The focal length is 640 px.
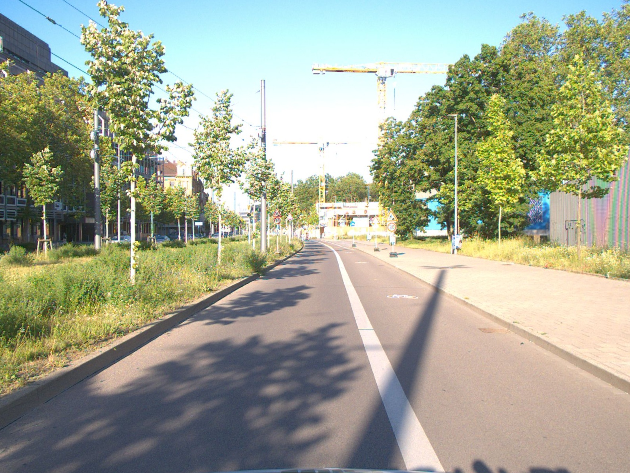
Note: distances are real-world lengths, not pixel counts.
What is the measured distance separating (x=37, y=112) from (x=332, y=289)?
5124 cm

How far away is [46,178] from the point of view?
32760 millimetres

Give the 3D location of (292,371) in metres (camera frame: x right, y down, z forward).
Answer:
(-0.26, 1.46, 7.20)

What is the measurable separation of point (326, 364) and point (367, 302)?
6928mm

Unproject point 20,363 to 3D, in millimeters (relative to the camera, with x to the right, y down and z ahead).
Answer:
(-3045, 1246, 6502)

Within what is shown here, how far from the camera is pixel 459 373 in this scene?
23.8 ft

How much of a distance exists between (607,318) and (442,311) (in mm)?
3183

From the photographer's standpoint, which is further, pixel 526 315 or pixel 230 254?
pixel 230 254

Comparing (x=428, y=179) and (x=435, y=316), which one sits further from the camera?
(x=428, y=179)

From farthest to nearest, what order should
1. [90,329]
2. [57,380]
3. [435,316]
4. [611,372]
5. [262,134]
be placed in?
[262,134] > [435,316] > [90,329] > [611,372] > [57,380]

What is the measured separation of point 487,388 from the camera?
6.61 m

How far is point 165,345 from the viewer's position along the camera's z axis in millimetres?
8624

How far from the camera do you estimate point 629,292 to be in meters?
14.9

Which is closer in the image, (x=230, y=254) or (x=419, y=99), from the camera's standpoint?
(x=230, y=254)

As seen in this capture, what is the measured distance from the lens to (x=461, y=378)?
7.08 meters

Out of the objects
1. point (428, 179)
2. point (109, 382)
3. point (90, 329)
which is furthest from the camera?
point (428, 179)

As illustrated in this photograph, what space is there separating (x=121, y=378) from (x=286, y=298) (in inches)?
328

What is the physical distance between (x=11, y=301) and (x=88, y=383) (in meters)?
3.54

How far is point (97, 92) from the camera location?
12.3m

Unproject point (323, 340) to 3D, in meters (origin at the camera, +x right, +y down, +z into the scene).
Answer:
(0.11, 1.44, 9.28)

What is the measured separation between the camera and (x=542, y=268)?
77.1 feet

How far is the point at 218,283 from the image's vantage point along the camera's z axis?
16242 mm

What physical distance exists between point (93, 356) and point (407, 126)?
6592cm
